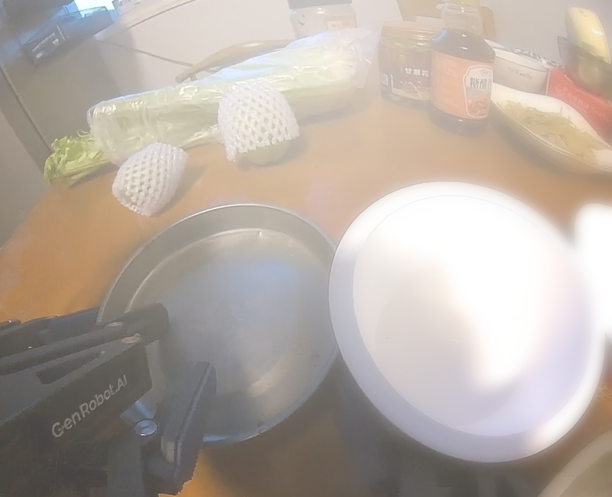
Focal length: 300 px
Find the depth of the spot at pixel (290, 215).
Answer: about 16.5 cm
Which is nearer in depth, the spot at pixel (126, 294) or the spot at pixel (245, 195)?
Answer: the spot at pixel (126, 294)
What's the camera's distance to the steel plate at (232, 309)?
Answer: about 15.5 cm
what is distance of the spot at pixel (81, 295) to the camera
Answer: about 18.4 cm
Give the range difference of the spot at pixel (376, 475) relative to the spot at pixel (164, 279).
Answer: about -11.5 cm
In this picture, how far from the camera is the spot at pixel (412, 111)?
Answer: about 28.9 cm
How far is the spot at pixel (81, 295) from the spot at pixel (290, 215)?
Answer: about 17.3 cm
